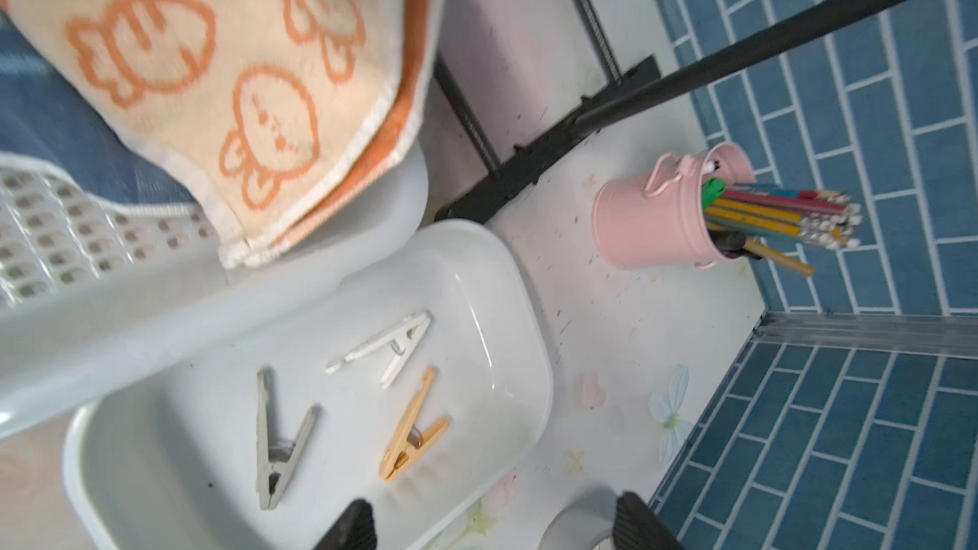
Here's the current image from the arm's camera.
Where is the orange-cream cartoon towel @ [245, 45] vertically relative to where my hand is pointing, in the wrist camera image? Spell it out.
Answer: up by four inches
